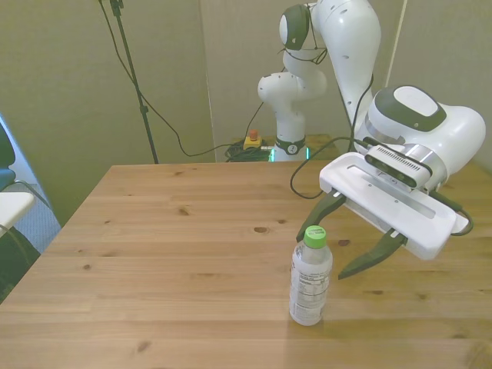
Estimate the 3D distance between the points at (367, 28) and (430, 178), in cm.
33.3
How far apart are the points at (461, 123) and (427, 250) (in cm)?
21.8
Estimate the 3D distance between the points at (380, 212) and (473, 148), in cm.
18.5
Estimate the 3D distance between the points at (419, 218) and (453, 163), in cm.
11.8
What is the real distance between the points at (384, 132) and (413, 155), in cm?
7.5
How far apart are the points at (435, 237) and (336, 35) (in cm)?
44.4
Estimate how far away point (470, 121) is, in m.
0.462
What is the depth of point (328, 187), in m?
0.488
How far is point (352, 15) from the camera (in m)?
0.591
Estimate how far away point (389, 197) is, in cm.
43.1
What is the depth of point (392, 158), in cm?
44.9
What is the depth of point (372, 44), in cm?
59.6
